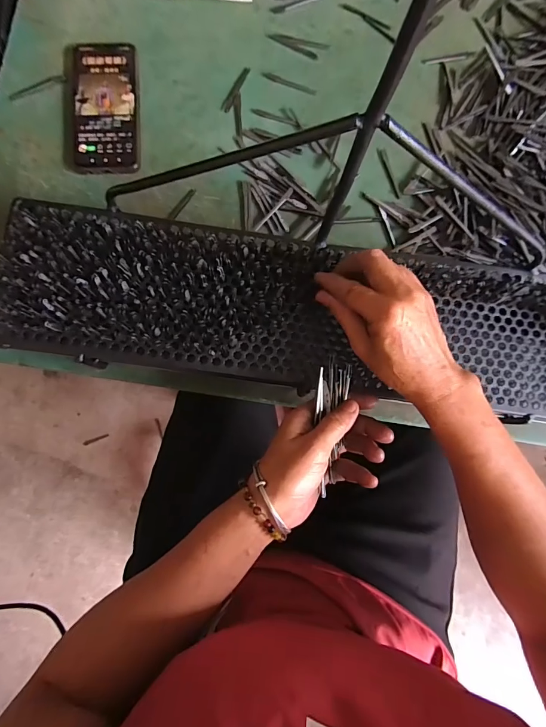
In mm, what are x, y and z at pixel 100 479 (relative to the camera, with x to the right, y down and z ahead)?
(-453, 304, 966)

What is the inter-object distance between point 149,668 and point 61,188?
479 mm

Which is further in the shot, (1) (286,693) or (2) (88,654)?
(2) (88,654)

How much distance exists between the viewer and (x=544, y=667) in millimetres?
275

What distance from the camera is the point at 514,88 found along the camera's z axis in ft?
1.510

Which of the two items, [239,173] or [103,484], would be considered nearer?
[239,173]

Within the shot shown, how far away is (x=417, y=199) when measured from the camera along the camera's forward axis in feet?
1.452

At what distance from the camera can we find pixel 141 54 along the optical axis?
449mm

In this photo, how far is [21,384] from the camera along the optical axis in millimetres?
1015

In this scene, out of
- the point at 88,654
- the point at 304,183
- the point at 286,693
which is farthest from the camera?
the point at 304,183

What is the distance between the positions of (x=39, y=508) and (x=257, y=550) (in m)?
0.938

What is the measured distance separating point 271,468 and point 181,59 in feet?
1.641

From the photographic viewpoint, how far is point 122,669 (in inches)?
10.35

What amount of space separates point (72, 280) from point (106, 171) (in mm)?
177

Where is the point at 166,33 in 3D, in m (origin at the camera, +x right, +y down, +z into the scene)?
(-0.132, -0.410, 0.457)

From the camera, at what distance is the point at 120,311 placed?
0.337 metres

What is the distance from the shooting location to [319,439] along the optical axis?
28.6 cm

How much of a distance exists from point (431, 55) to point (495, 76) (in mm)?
84

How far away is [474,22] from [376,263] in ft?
1.474

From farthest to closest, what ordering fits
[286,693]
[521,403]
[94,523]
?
[94,523] > [521,403] > [286,693]

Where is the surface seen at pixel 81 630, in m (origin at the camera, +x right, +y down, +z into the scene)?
(-0.150, 0.209, 0.288)

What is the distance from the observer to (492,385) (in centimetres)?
35.1

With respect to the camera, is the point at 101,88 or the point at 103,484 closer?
the point at 101,88
